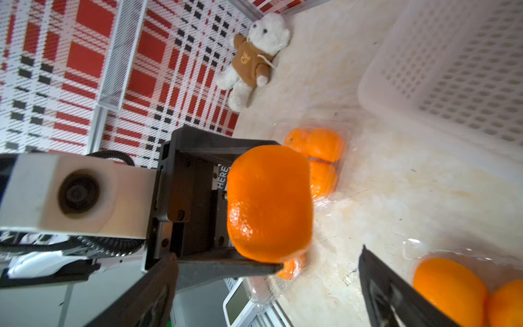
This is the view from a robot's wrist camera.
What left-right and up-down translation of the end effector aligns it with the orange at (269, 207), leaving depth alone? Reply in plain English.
Depth aside, aligning with the orange at (269, 207) needs a move of 0.3 cm to the right and 2.5 cm up.
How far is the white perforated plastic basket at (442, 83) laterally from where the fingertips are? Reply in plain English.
The off-center distance of the white perforated plastic basket at (442, 83) from the gripper centerline is 26.6 cm to the right.
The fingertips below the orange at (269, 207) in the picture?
Yes.
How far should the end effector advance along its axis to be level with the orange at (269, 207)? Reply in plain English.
Ignoring sideways offset, the orange at (269, 207) is ahead of the fingertips along the approach axis by 1.4 cm.
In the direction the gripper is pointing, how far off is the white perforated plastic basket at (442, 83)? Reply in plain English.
Moving straight along its axis, the tool tip reaches the level of the white perforated plastic basket at (442, 83) after 23.3 cm.
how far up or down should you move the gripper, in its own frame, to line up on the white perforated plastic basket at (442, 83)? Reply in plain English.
The up/down offset of the white perforated plastic basket at (442, 83) from the tool axis, in the gripper frame, is 6.2 cm up.
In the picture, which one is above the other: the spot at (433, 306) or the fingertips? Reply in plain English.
In the picture, the fingertips are above the spot at (433, 306).
